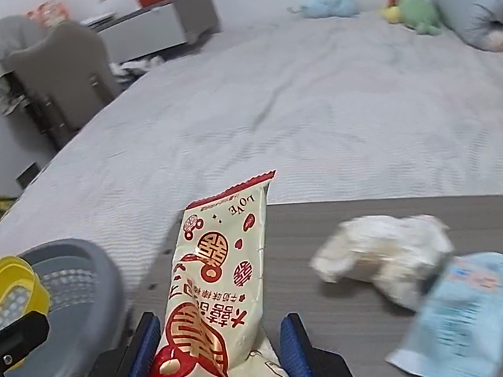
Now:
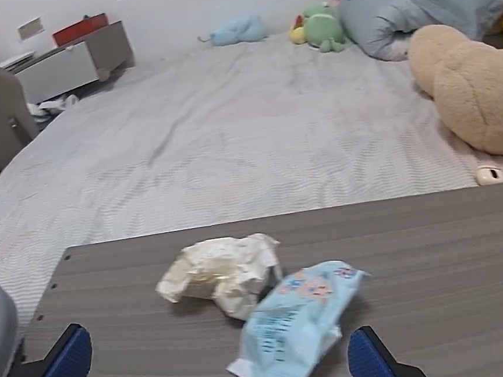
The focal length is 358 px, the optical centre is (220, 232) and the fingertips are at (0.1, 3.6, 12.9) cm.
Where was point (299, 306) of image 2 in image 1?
[477, 298]
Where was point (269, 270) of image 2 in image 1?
[443, 256]
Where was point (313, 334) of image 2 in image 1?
[496, 328]
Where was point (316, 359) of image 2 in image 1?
[501, 355]
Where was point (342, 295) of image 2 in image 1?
out of view
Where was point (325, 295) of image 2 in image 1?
[495, 288]
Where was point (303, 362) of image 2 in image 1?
[488, 357]
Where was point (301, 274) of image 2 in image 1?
[463, 263]
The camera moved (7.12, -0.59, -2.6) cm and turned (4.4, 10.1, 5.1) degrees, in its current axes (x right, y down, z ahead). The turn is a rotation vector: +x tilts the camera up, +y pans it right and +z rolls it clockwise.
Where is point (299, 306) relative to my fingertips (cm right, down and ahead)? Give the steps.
Same point in image 1: (477, 298)
Lens distortion: too large to triangulate
Estimated depth ≈ 20.7 cm
Right of the camera ≈ 4.7 cm
Down from the camera ≈ 4.4 cm
Offset = (right, down, depth) − fingertips = (4.7, 4.4, 20.7) − (0.1, 3.6, 12.9) = (4.6, 0.8, 7.8) cm
Is that point where the fingertips would close? no
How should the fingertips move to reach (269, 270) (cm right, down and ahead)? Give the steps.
Same point in image 1: (443, 256)
Lens distortion: too large to triangulate
Estimated depth ≈ 24.5 cm
Right of the camera = (x − centre x) × depth / focal length = (269 − 220) × 24.5 / 358 = 3.4 cm
Down from the camera = (y − centre y) × depth / focal length = (270 − 232) × 24.5 / 358 = 2.6 cm
Offset = (right, down, depth) − fingertips = (3.4, 2.6, 24.5) − (0.1, 3.6, 12.9) = (3.3, -1.0, 11.6) cm
Is that point where the fingertips would close? no
